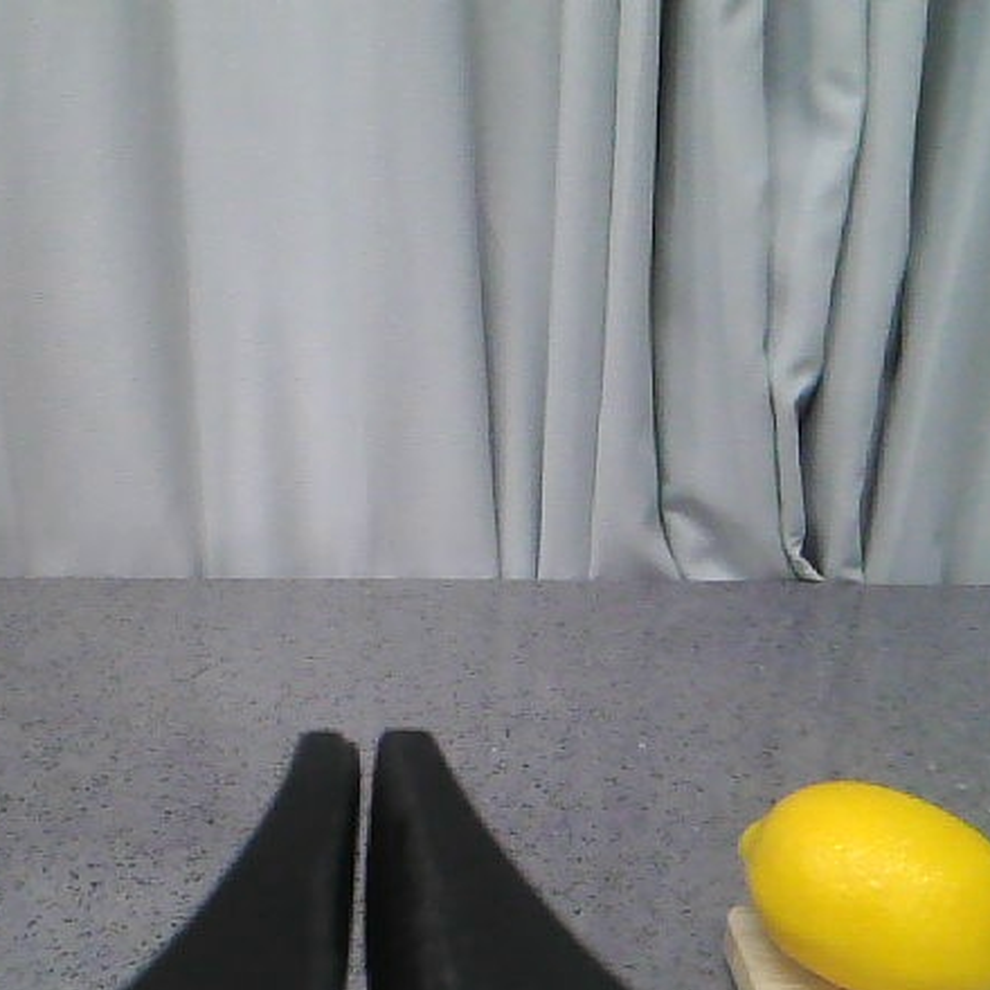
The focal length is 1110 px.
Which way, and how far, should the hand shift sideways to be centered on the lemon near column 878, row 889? Right by 15.8 centimeters
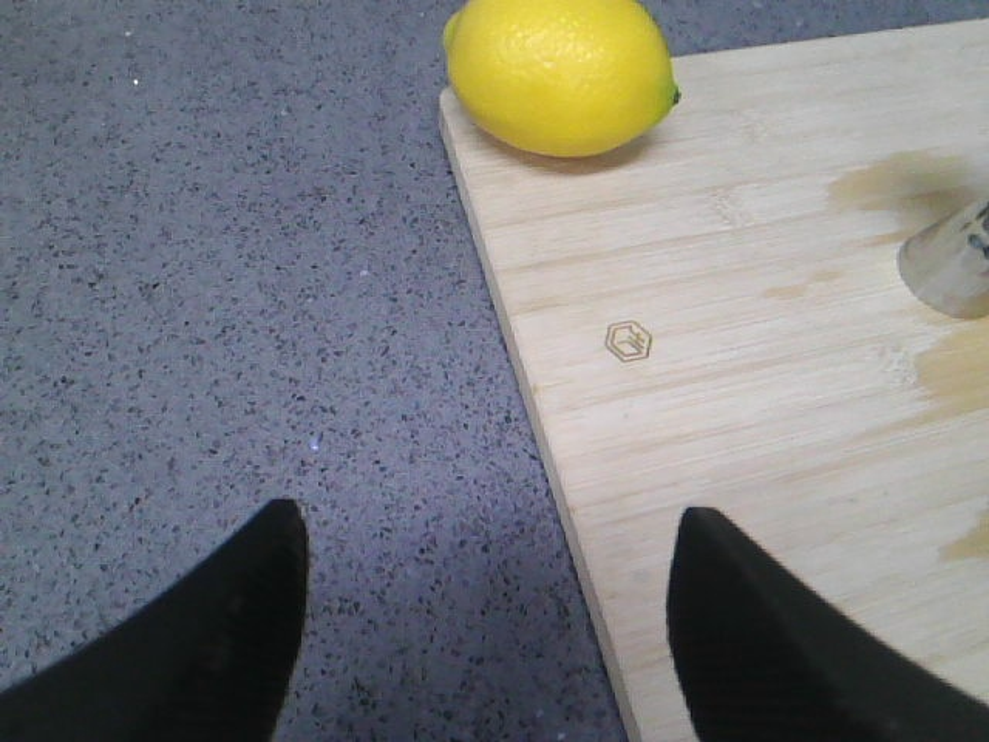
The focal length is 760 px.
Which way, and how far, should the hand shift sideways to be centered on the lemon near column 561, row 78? Right by 2.6 centimeters
